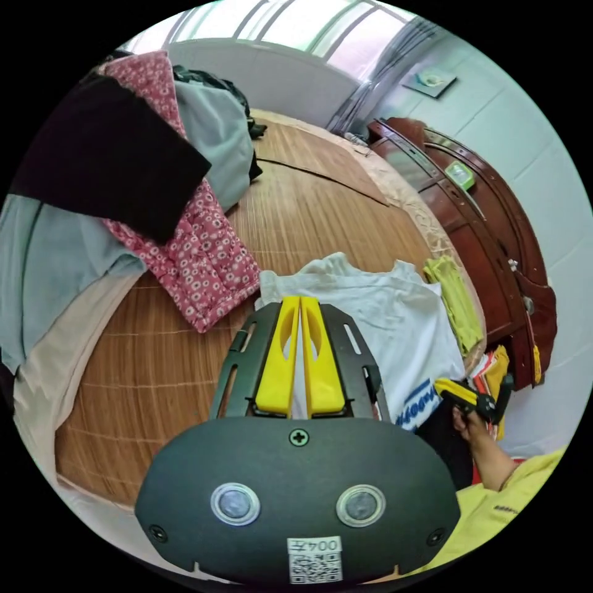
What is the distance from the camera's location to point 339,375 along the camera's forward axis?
7.3 centimetres

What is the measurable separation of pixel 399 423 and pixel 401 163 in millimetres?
1759

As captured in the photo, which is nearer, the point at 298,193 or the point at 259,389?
the point at 259,389

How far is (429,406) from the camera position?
33.8 centimetres

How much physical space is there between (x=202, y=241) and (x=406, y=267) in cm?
58.1

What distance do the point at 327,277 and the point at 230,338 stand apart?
21.9 centimetres

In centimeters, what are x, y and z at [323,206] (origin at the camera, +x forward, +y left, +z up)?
(49.3, -8.0, 30.0)

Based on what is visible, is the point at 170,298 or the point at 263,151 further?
the point at 263,151

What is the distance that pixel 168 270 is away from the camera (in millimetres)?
222

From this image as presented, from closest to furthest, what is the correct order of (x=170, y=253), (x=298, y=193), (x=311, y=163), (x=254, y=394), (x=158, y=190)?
(x=254, y=394)
(x=158, y=190)
(x=170, y=253)
(x=298, y=193)
(x=311, y=163)

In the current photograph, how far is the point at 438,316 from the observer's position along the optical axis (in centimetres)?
50.7

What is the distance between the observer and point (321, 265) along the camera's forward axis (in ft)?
1.129

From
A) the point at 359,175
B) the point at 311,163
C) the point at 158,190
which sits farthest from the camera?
the point at 359,175

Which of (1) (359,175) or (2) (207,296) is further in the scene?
(1) (359,175)

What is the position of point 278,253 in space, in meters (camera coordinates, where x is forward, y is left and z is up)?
(0.353, 0.041, 0.101)

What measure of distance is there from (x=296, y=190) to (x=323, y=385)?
55.1 centimetres

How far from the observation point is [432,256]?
77.5 centimetres

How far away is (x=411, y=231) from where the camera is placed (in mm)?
767

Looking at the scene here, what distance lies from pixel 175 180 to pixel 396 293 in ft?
1.836

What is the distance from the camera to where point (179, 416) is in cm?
17.4

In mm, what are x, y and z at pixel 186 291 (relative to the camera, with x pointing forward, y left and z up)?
(215, 156, 15)

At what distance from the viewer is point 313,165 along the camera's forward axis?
59.1 cm

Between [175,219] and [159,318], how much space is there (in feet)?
0.497
